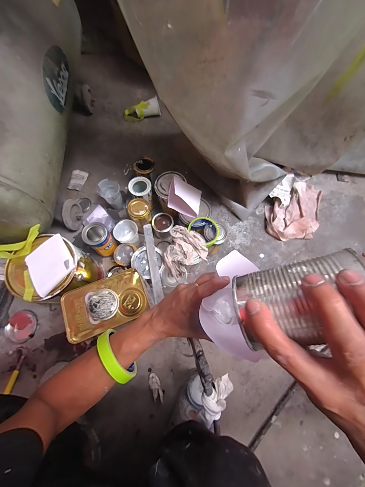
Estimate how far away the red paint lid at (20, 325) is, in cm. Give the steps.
Edge pixels: (20, 310), (20, 344)
True size ≈ 10.4 cm
Size in pixels = 344 - 310 = 34 px
Focal length ≈ 190 px
Distance from the camera = focal length * true size / size in pixels = 190 * 10.4 / 34 = 58.1 cm
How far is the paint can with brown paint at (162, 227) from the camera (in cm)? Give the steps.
Edge pixels: (162, 212), (162, 239)
True size ≈ 9.7 cm
Size in pixels = 239 - 212 = 27 px
Distance from the camera = focal length * true size / size in pixels = 190 * 9.7 / 27 = 68.3 cm
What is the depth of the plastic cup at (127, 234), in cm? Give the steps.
Edge pixels: (125, 219), (125, 243)
True size ≈ 8.2 cm
Size in pixels = 243 - 219 = 24 px
Distance from the camera = focal length * true size / size in pixels = 190 * 8.2 / 24 = 64.9 cm
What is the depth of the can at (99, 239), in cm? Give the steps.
Edge pixels: (84, 226), (114, 250)
True size ≈ 12.6 cm
Size in pixels = sqrt((114 - 84)^2 + (250 - 226)^2) = 38 px
Distance from the camera = focal length * true size / size in pixels = 190 * 12.6 / 38 = 63.0 cm
